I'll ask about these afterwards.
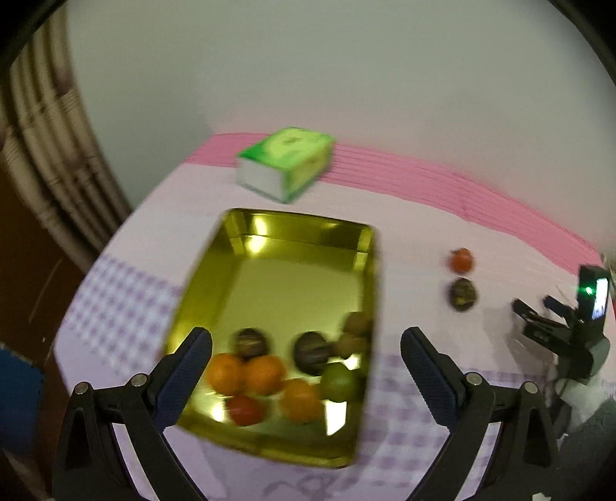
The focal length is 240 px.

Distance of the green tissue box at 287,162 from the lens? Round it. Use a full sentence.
The green tissue box at 287,162 appears at a camera distance of 0.30 m.
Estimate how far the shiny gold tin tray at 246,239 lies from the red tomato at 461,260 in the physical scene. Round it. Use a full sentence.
The red tomato at 461,260 and the shiny gold tin tray at 246,239 sit about 0.28 m from each other.
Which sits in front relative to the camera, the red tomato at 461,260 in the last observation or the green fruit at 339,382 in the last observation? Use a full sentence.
Weighing the red tomato at 461,260 in the last observation against the green fruit at 339,382 in the last observation for camera distance, the nearer is the green fruit.
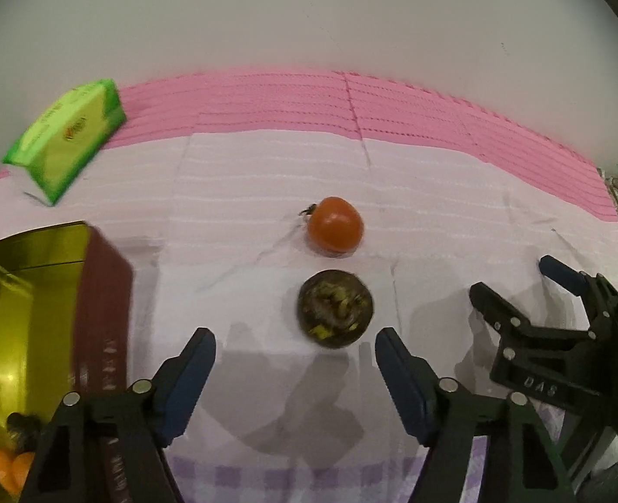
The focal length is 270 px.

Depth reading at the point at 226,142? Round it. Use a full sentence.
From the look of it, the point at 226,142 is 0.21 m from the camera.
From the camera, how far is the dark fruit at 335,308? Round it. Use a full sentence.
From where the picture was taken, the dark fruit at 335,308 is about 0.13 m away.
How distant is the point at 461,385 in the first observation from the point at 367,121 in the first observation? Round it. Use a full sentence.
The point at 461,385 in the first observation lies at a distance from the point at 367,121 in the first observation of about 0.47 m.
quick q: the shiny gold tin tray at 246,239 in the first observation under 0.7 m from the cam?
Yes.
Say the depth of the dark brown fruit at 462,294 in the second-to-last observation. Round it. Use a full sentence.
In camera coordinates, the dark brown fruit at 462,294 in the second-to-last observation has a depth of 0.23 m.
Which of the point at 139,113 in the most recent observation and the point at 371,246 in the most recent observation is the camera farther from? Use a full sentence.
From the camera's viewpoint, the farther of the point at 139,113 in the most recent observation and the point at 371,246 in the most recent observation is the point at 139,113 in the most recent observation.
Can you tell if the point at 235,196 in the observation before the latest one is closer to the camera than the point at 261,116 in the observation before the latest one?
Yes.
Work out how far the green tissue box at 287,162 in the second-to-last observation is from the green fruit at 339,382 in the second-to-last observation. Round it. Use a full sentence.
The Euclidean distance from the green tissue box at 287,162 in the second-to-last observation to the green fruit at 339,382 in the second-to-last observation measures 0.27 m.
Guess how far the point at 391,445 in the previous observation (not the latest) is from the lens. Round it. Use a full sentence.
From the lens, the point at 391,445 in the previous observation (not the latest) is about 0.16 m away.
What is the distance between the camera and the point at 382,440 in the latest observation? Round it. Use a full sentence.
Measured from the camera, the point at 382,440 in the latest observation is 0.12 m away.
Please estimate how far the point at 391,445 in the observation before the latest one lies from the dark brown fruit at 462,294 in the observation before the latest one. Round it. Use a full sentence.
The point at 391,445 in the observation before the latest one and the dark brown fruit at 462,294 in the observation before the latest one are 0.18 m apart.
